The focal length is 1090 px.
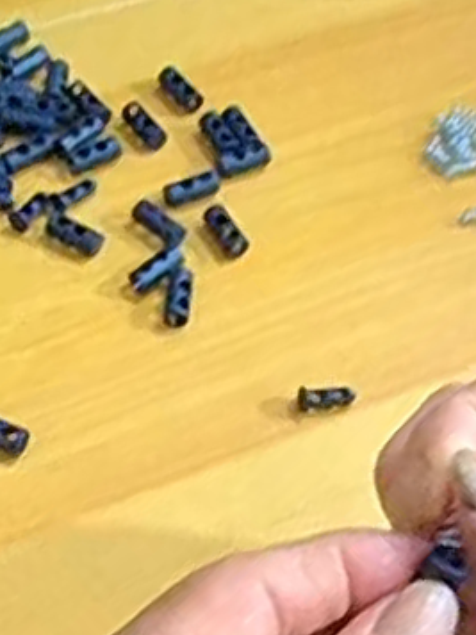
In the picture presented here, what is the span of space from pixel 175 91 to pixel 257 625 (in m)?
0.25

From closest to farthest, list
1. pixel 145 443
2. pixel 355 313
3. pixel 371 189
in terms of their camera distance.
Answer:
1. pixel 145 443
2. pixel 355 313
3. pixel 371 189

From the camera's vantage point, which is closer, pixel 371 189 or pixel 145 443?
pixel 145 443

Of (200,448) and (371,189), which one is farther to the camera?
(371,189)

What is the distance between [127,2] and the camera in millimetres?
426

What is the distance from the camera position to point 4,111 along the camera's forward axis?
1.241ft

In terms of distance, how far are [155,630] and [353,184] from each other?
9.13 inches

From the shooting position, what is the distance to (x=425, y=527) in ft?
0.70

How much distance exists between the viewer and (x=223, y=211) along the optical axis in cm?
36.1

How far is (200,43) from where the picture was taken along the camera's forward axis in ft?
1.35

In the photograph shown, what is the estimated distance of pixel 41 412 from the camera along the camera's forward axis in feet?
1.02

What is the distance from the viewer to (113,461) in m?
0.30

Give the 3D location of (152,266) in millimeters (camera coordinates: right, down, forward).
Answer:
(-27, -16, 342)

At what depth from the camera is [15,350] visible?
1.058ft

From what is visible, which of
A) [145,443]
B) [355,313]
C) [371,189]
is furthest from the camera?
[371,189]

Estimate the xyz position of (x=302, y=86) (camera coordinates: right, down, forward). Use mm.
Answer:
(23, -83, 411)

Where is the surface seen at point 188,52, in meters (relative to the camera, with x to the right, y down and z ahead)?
(-0.019, -0.095, 0.409)

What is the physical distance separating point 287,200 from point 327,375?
0.238ft

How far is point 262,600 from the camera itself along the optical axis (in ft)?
0.63

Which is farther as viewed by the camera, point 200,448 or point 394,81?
point 394,81

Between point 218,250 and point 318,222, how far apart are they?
3.8 cm

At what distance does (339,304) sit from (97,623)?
133mm

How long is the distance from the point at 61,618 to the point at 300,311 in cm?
12.7
